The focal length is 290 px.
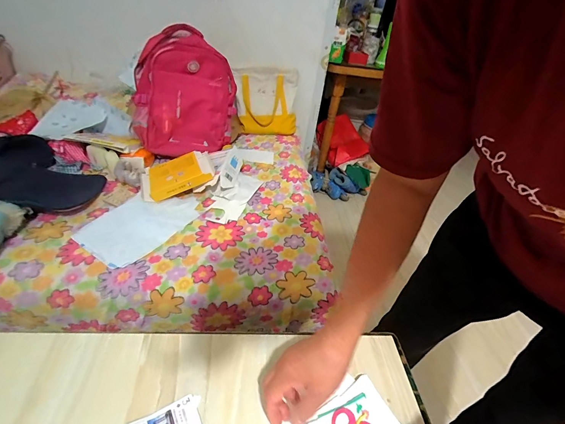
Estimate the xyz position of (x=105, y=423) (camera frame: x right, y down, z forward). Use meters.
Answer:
(-0.224, 0.267, 0.362)

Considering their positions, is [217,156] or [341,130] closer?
[217,156]

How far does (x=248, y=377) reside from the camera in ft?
1.38

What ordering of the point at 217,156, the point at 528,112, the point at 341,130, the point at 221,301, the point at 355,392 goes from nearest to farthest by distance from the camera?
the point at 528,112, the point at 355,392, the point at 221,301, the point at 217,156, the point at 341,130

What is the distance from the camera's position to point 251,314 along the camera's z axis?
754 mm

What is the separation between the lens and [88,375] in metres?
0.40

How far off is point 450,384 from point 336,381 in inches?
37.64

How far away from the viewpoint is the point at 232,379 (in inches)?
16.30

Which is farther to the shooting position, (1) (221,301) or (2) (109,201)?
(2) (109,201)

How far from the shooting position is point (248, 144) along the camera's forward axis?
4.276 ft

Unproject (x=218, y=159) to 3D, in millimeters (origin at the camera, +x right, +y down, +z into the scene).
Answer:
(-233, -189, 1039)

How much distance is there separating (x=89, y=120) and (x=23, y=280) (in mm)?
735

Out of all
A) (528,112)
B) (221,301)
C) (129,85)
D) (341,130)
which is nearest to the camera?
(528,112)

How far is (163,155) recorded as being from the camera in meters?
1.13

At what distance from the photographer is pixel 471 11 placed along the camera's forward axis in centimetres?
17.5

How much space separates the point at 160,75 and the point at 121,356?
2.842 ft

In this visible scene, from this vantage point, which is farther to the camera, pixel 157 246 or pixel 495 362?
pixel 495 362

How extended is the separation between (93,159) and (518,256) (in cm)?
119.2

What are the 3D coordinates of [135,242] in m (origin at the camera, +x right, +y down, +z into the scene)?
(-0.402, 0.083, 0.785)

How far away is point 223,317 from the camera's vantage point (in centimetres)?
75.1

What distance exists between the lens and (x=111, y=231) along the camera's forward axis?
797 millimetres

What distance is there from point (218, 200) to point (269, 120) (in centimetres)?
59.0

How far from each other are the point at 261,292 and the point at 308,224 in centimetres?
30.3
